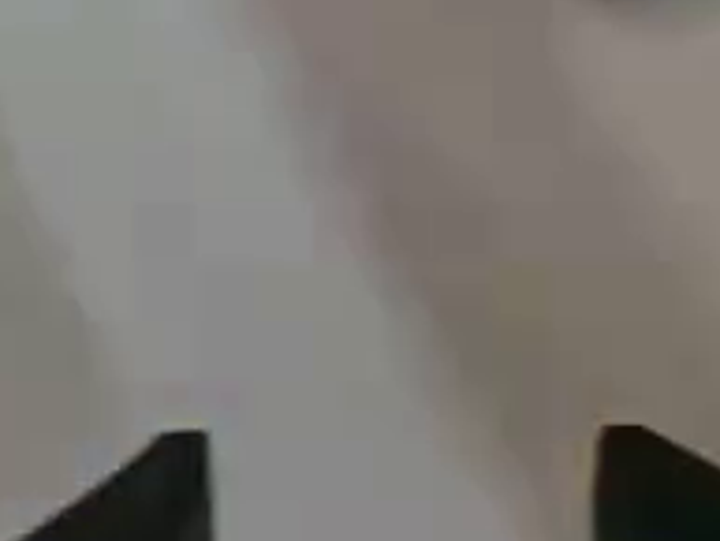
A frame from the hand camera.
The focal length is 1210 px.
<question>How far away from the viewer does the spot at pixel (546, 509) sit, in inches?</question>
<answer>8.1 inches</answer>
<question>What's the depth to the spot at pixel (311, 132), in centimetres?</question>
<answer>20.3 centimetres</answer>
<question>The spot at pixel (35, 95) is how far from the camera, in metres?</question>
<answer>0.204 metres</answer>
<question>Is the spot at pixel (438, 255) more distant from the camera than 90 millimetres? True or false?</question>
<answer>True</answer>
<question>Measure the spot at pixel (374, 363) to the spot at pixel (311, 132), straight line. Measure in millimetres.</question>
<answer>40 millimetres</answer>
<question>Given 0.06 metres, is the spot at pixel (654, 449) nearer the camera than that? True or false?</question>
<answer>False</answer>
